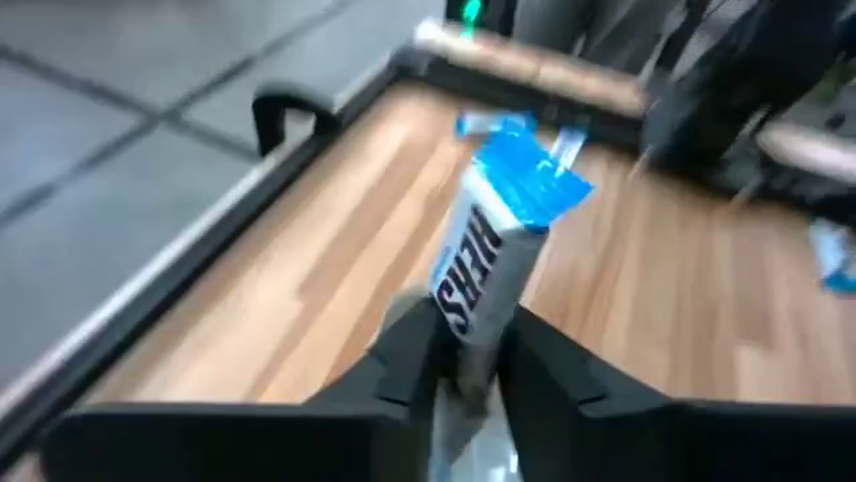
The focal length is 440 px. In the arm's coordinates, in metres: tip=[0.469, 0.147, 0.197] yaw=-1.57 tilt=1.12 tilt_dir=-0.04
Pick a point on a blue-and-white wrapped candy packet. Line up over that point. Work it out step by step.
Blue-and-white wrapped candy packet: pixel (495, 248)
Going straight down, the gripper lands at: (470, 320)
Gap right in the picture ≈ -0.001 m
Gap up in the picture ≈ -0.010 m, after correcting for the viewing angle (in raw pixels, the point is above the landing spot)
Picture right, in the arm's axes = (cos(yaw), sin(yaw)) = (cos(-1.57), sin(-1.57)) = (0.001, -1.000)
Picture up, in the arm's axes = (-sin(yaw), cos(yaw)) = (1.000, 0.001)
Move = gap right × picture right + gap up × picture up = -0.001 × (0.001, -1.000) + (-0.010) × (1.000, 0.001) = (-0.010, 0.001) m
Goal = tip + move = (0.469, 0.147) + (-0.010, 0.001) = (0.459, 0.148) m
Length of the move = √((-0.010)² + 0.001²) = 0.010 m
Already lined up (within 0.02 m)? 0.010 < 0.02, so yes
